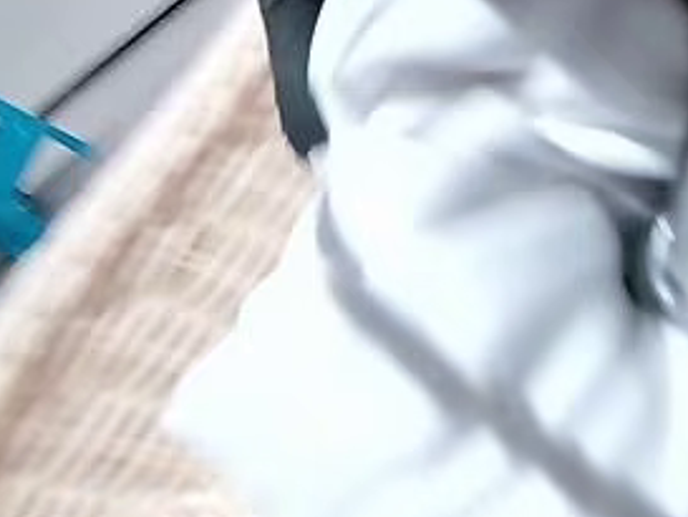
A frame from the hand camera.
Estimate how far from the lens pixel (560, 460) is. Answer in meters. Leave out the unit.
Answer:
0.100
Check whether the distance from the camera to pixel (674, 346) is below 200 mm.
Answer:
Yes.
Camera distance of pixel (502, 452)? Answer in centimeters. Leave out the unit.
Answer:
10.2
